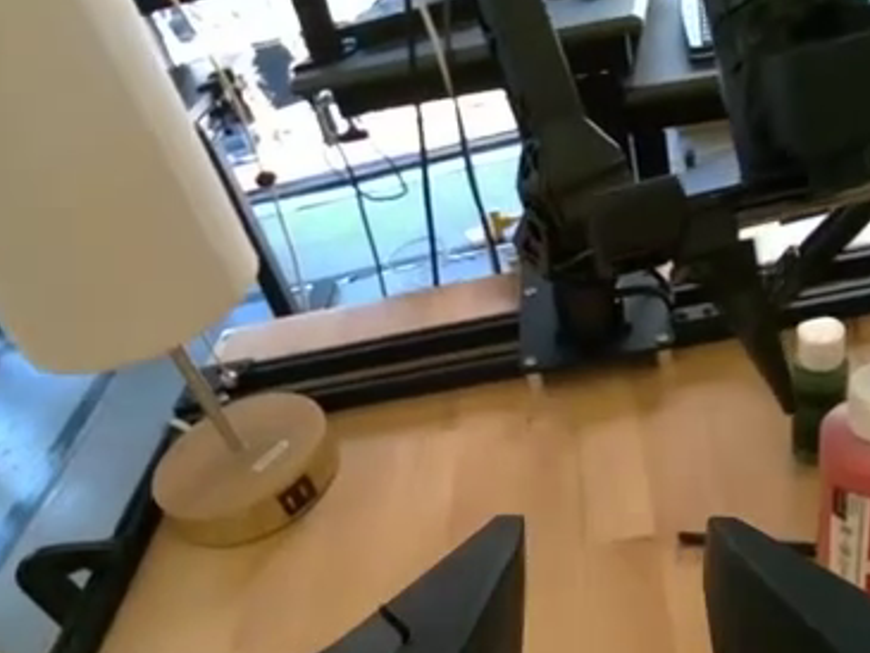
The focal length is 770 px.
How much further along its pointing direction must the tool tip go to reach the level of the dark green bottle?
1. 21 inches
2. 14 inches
2
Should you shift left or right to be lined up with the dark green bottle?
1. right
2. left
1
